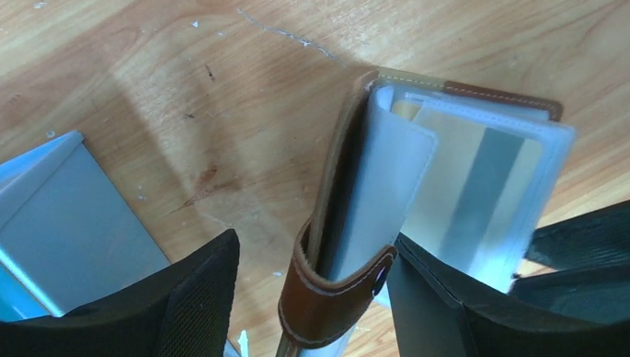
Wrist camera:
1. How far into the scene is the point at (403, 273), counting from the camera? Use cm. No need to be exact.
11 centimetres
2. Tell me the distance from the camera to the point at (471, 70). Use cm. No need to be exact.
16 centimetres
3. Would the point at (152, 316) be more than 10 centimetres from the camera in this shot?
no
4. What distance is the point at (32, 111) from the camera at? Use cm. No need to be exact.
14 centimetres
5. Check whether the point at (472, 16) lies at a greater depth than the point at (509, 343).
yes
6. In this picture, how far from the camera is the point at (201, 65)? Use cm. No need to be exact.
15 centimetres
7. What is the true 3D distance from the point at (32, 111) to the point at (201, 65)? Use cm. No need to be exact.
6 centimetres
